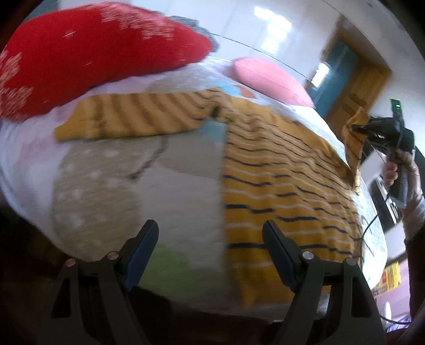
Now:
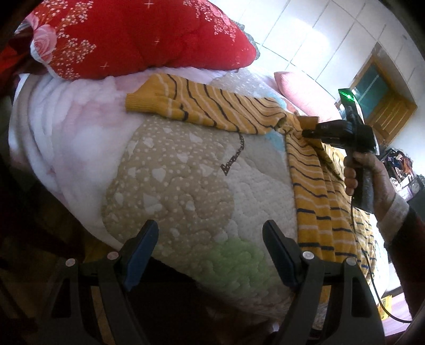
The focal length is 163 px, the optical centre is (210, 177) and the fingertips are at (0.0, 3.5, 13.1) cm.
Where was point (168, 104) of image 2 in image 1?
[87, 127]
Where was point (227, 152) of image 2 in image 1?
[142, 159]
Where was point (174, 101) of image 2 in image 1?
[94, 122]
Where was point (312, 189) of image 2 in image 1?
[251, 178]
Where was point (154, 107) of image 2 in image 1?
[76, 134]
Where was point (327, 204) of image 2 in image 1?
[270, 193]
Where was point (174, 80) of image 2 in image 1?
[101, 99]
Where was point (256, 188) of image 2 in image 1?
[169, 191]
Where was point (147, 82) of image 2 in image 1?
[75, 110]
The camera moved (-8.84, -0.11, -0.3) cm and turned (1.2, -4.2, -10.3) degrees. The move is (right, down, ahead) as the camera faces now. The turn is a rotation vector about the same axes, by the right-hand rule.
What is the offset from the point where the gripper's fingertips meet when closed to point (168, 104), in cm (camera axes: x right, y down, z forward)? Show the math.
Same point in image 1: (87, 127)
Lens distortion: too large to triangulate
Depth ≈ 18.6 cm
Right of the camera ≈ -5.3 cm
Down from the camera ≈ -9.1 cm
Offset = (right, down, depth) - fingertips = (-5.3, -9.1, 18.6) - (0.0, 3.5, 13.1) = (-5.3, -12.6, 5.5) cm
Between the fingers? no
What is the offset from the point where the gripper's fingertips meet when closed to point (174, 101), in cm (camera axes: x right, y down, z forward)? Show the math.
Same point in image 1: (94, 122)
Lens distortion: too large to triangulate
Depth ≈ 19.5 cm
Right of the camera ≈ -4.8 cm
Down from the camera ≈ -10.0 cm
Offset = (right, down, depth) - fingertips = (-4.8, -10.0, 19.5) - (0.0, 3.5, 13.1) = (-4.8, -13.5, 6.4) cm
Between the fingers? no
